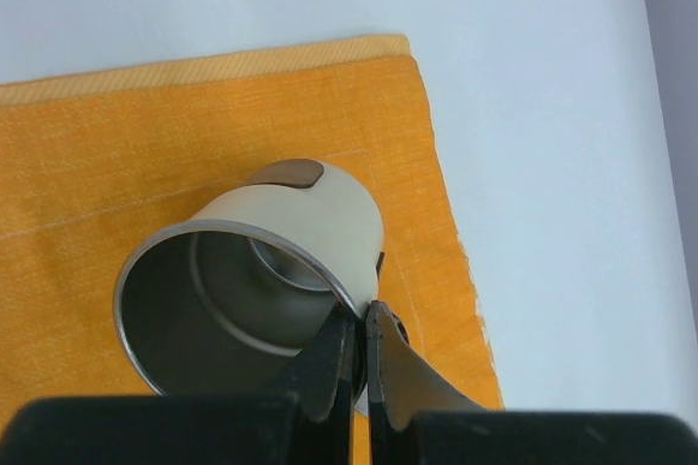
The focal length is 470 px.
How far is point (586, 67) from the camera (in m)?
0.356
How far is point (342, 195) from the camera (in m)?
0.170
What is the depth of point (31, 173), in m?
0.172
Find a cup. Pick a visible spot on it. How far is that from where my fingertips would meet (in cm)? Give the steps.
Where the fingertips would meet: at (361, 314), depth ≈ 14.9 cm
Cup: at (222, 296), depth ≈ 17.3 cm
Forward = object depth - fingertip depth = 17.3 - 14.9 = 2.4 cm
Right of the fingertips ≈ -5.1 cm
Down from the fingertips ≈ -0.4 cm
Straight-line distance = √(forward² + right² + down²) = √(2.4² + (-5.1)² + (-0.4)²) = 5.7 cm
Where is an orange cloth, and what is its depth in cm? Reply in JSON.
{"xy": [85, 162], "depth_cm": 18.2}
